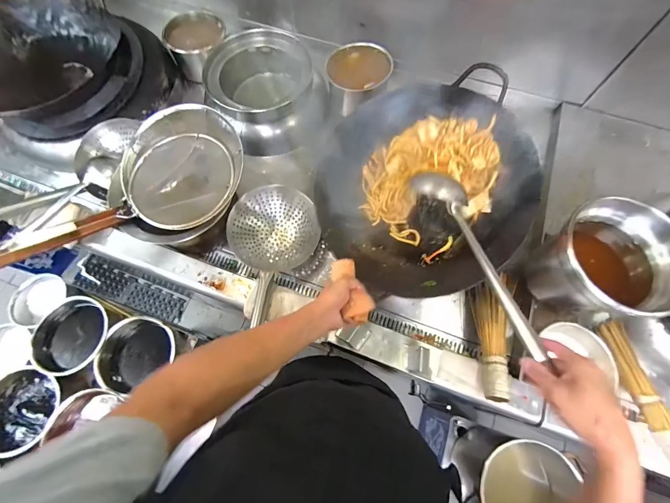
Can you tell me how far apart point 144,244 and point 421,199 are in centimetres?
80.4

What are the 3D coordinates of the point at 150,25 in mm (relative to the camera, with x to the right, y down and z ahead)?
(-629, -769, 1074)

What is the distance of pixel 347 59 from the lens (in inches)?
36.37

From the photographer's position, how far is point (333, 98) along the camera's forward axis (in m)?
0.976

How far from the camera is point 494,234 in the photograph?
65.3cm

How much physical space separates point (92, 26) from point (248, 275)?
2.824 feet

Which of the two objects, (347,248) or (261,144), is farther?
(261,144)

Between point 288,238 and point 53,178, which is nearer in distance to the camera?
point 288,238

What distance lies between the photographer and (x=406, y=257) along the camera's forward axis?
0.699 m

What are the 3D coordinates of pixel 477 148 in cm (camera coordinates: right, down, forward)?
(30.1, -21.9, 66.8)

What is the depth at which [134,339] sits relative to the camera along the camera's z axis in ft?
2.296

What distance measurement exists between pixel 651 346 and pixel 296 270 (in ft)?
2.811

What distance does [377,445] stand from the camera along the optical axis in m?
0.418

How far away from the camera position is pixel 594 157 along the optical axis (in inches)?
35.03

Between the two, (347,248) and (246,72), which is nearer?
(347,248)

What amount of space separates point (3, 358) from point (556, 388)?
3.459 feet

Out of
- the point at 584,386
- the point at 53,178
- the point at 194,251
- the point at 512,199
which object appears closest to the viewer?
the point at 584,386

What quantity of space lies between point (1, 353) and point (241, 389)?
68.7 cm

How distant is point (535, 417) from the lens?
67.6 centimetres

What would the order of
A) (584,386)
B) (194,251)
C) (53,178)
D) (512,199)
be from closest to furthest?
(584,386) < (512,199) < (194,251) < (53,178)

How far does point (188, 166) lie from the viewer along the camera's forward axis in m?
0.757

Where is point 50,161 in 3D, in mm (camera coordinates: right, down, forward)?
(-814, -258, 903)

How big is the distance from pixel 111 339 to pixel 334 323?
490 mm
